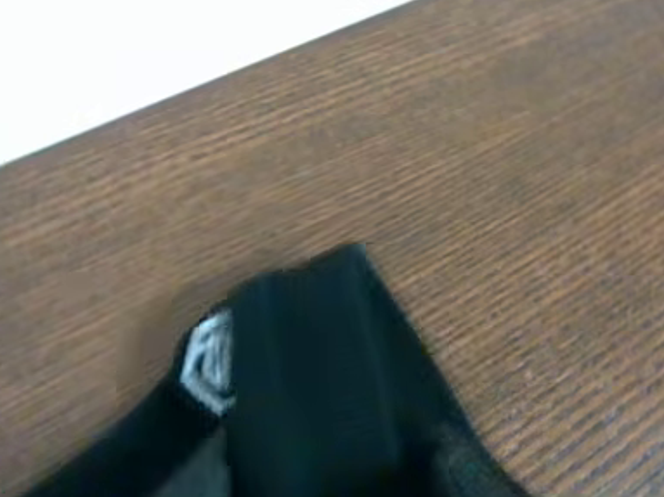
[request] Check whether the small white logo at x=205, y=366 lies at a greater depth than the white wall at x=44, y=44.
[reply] nope
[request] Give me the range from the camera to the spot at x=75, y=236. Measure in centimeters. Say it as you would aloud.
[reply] thirteen centimetres
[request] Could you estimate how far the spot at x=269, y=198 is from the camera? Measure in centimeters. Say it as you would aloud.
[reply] fourteen centimetres
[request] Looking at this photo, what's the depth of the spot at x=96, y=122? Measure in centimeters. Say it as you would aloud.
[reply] sixteen centimetres
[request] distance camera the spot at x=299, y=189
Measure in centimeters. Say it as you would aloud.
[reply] fourteen centimetres
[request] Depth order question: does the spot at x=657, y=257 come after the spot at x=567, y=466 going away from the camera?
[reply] yep
